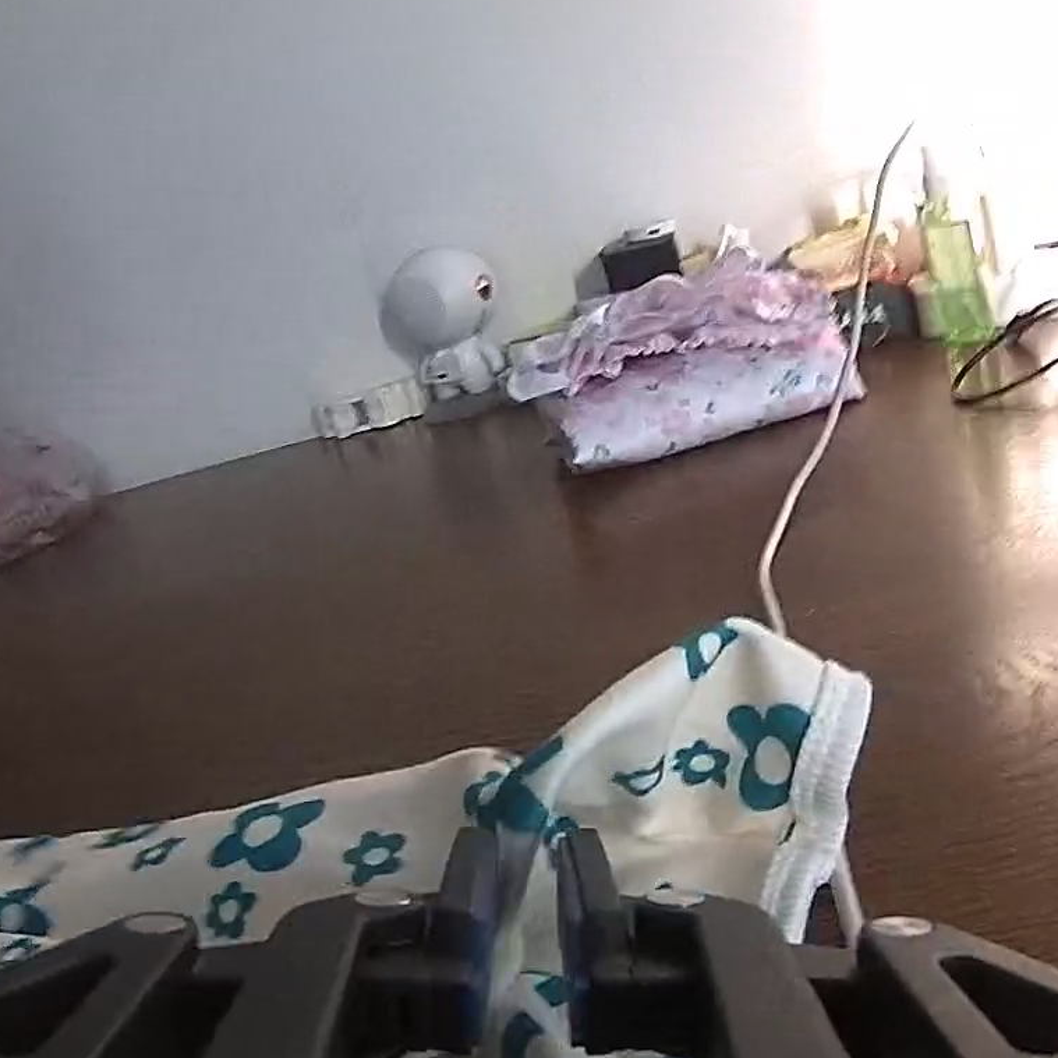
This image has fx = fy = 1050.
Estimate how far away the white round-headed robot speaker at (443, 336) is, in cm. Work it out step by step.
Physical size ≈ 11.6 cm
Opposite edges: (433, 248), (450, 397)
Size in the image = √((450 − 433)² + (397 − 248)²) = 150 px
Distance from the camera = focal length × physical size ÷ size in the image = 1050 × 11.6 ÷ 150 = 81.2 cm
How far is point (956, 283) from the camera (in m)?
0.567
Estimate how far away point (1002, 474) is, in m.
0.385
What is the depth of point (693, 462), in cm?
51.3
